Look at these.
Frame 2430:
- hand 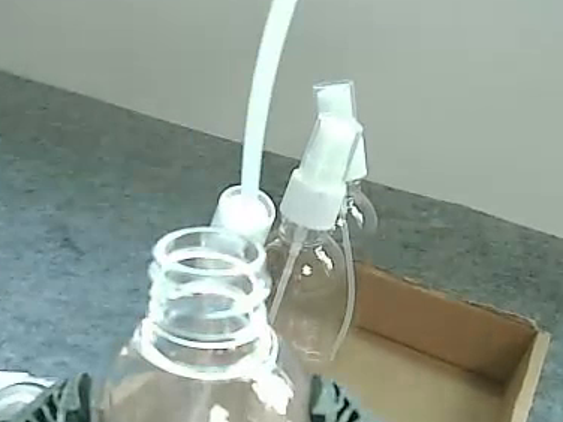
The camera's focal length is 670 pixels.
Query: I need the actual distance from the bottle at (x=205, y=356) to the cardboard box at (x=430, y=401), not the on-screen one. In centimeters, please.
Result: I'd say 25.4 cm.
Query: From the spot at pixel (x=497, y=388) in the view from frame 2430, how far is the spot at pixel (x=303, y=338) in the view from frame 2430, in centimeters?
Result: 11.1 cm
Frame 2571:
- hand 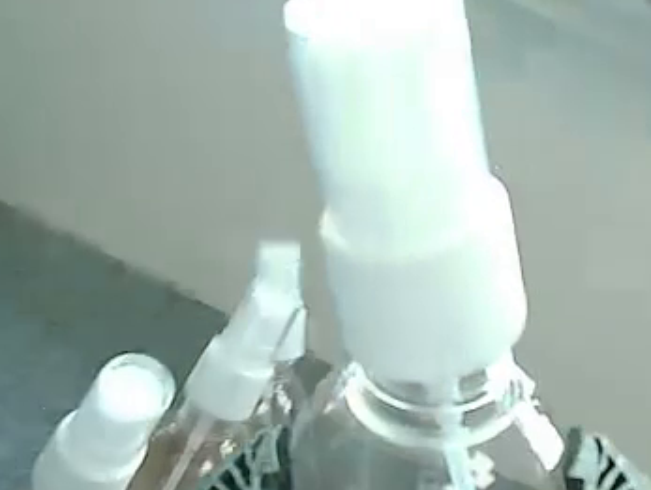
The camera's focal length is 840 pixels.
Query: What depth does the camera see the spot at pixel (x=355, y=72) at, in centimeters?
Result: 8.5 cm.
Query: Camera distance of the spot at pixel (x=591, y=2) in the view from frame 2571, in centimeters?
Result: The depth is 41.0 cm.
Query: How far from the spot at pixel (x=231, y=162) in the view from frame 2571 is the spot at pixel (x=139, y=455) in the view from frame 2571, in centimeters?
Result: About 32.1 cm apart.
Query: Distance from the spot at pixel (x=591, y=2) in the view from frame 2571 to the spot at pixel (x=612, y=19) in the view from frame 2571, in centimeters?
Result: Around 1.3 cm, point to point.
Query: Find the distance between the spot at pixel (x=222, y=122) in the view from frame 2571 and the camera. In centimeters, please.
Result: Its depth is about 52.3 cm.
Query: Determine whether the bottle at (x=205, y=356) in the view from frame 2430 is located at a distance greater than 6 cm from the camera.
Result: yes
